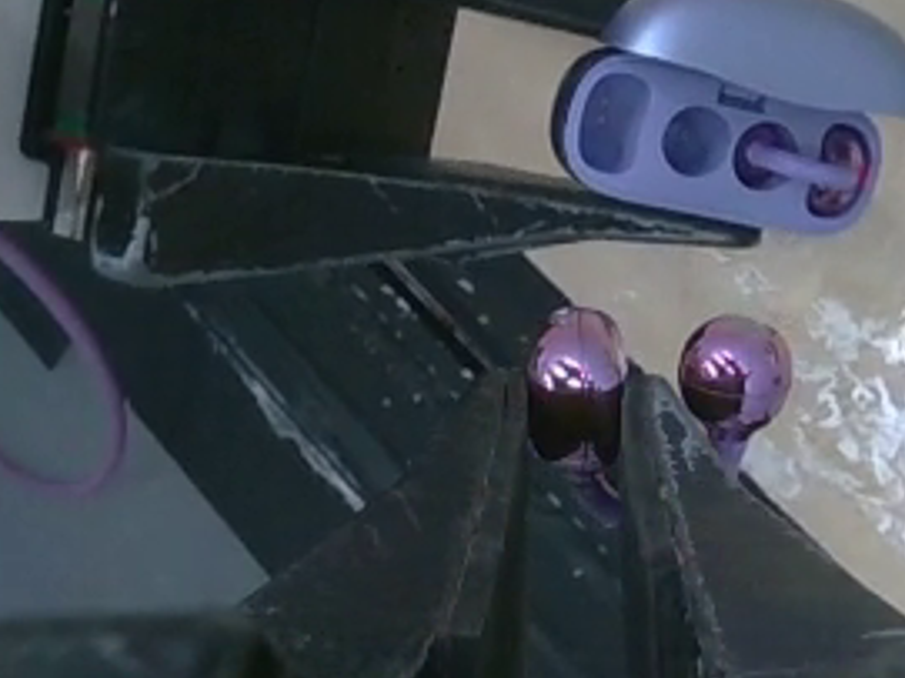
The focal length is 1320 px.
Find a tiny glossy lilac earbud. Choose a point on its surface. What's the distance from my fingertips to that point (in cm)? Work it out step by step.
Where the fingertips would meet: at (578, 395), depth ≈ 14.9 cm
Tiny glossy lilac earbud: at (739, 365), depth ≈ 15.4 cm
Ahead = object depth − fingertip depth = 15.4 − 14.9 = 0.5 cm
Right of the fingertips ≈ 1.9 cm
Down from the fingertips ≈ -0.3 cm
Distance = √(ahead² + right² + down²) = √(0.5² + 1.9² + (-0.3)²) = 2.0 cm
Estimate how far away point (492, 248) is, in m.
0.247
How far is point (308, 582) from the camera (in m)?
0.086
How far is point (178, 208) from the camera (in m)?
0.209
